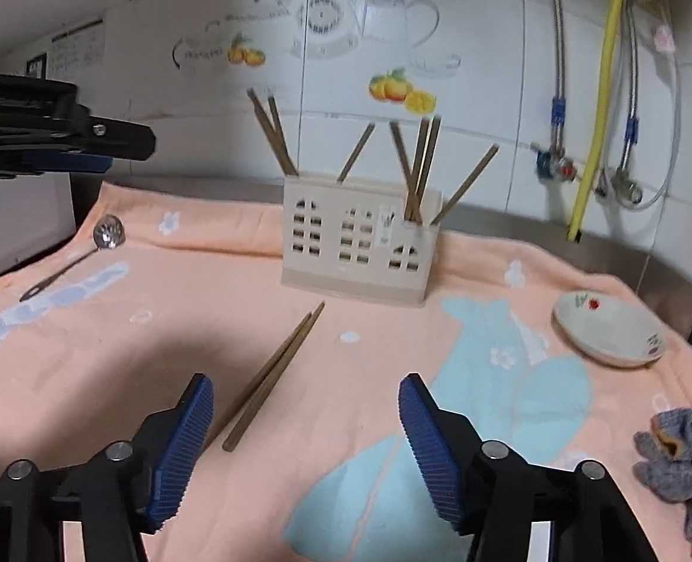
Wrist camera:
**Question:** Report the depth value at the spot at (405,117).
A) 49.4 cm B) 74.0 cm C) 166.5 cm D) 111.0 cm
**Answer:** A) 49.4 cm

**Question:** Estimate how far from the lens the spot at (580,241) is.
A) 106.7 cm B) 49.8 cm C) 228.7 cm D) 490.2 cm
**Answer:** B) 49.8 cm

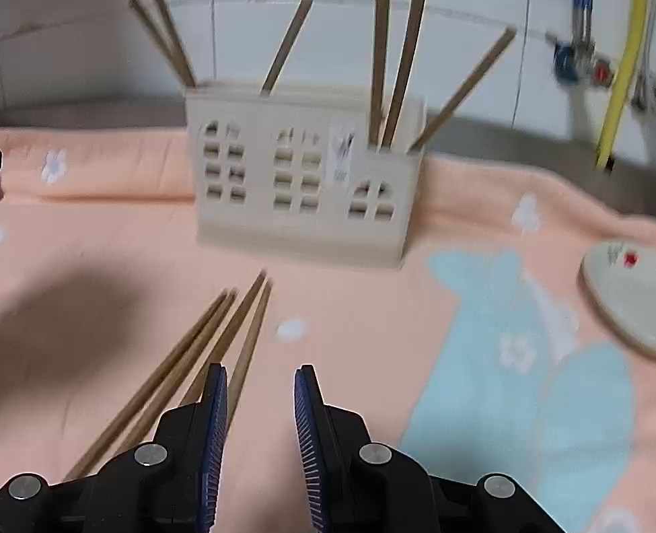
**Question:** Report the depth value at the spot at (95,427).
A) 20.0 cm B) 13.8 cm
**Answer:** A) 20.0 cm

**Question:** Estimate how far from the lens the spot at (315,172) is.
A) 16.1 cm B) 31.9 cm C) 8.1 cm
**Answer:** B) 31.9 cm

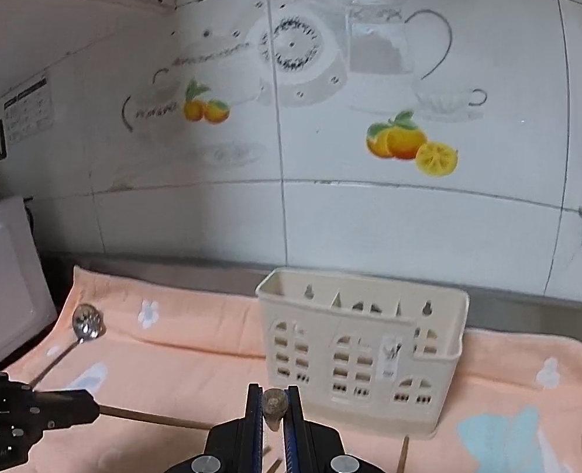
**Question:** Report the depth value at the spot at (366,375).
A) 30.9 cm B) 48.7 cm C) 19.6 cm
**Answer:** A) 30.9 cm

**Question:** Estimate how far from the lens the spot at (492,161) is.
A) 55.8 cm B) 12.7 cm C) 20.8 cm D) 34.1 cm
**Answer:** D) 34.1 cm

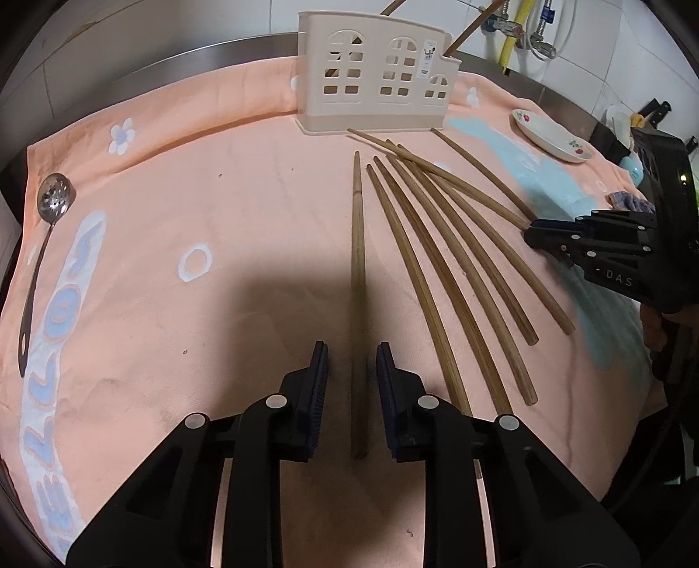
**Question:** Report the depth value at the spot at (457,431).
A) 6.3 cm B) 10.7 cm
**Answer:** A) 6.3 cm

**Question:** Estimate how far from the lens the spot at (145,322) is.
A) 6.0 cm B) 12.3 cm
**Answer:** B) 12.3 cm

